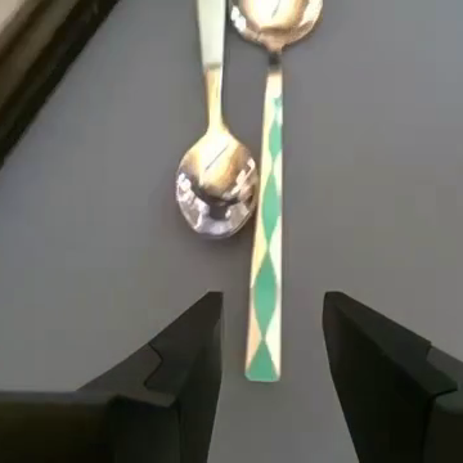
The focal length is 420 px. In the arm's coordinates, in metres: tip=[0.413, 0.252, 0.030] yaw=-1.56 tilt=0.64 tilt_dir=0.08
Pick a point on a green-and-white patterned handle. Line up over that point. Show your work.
Green-and-white patterned handle: pixel (266, 245)
Going straight down, the gripper lands at: (270, 317)
Gap right in the image: about -0.001 m
Gap up in the image: about 0.023 m
Image right, in the arm's axes = (cos(yaw), sin(yaw)) = (cos(-1.56), sin(-1.56)) = (0.011, -1.000)
Image up, in the arm's axes = (-sin(yaw), cos(yaw)) = (1.000, 0.011)
Move = gap right * image right + gap up * image up = -0.001 * (0.011, -1.000) + 0.023 * (1.000, 0.011) = (0.023, 0.001) m
New position = tip + move = (0.413, 0.252) + (0.023, 0.001) = (0.436, 0.253) m
Length of the move = sqrt(0.023^2 + 0.001^2) = 0.023 m
Lined up to begin with (within 0.02 m)? 0.023 >= 0.02, so no
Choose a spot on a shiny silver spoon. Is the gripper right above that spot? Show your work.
Shiny silver spoon: pixel (217, 193)
Going straight down, the gripper lands at: (270, 317)
Gap right in the image: about -0.017 m
Gap up in the image: about 0.039 m
Image right, in the arm's axes = (cos(yaw), sin(yaw)) = (cos(-1.56), sin(-1.56)) = (0.011, -1.000)
Image up, in the arm's axes = (-sin(yaw), cos(yaw)) = (1.000, 0.011)
Move = gap right * image right + gap up * image up = -0.017 * (0.011, -1.000) + 0.039 * (1.000, 0.011) = (0.039, 0.017) m
New position = tip + move = (0.413, 0.252) + (0.039, 0.017) = (0.452, 0.269) m
Length of the move = sqrt(0.039^2 + 0.017^2) = 0.043 m
Lined up (within 0.02 m)? 0.043 >= 0.02, so no
